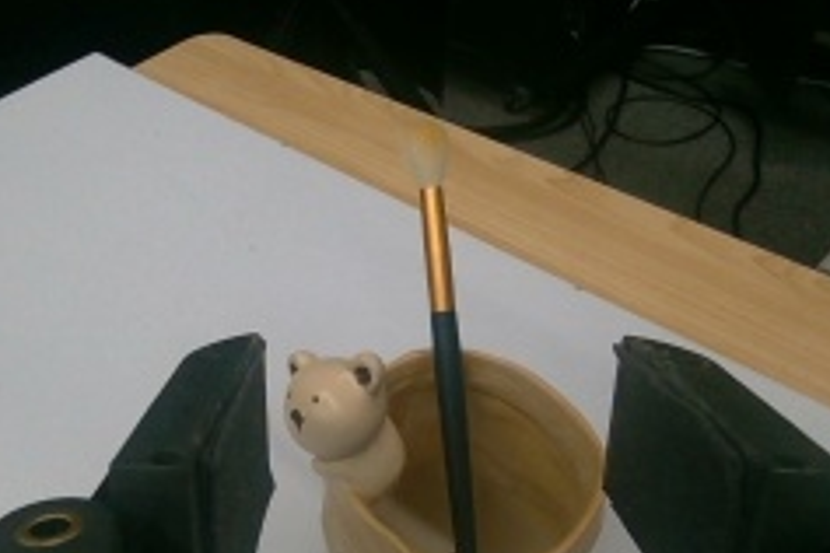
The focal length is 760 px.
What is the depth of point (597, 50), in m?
1.669
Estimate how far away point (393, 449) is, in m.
0.201
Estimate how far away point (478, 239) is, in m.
0.377
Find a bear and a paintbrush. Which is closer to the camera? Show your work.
Bear: at (341, 428), depth ≈ 18.9 cm
Paintbrush: at (453, 418), depth ≈ 21.5 cm
Comparison: 18.9 < 21.5
Closer to the camera: bear
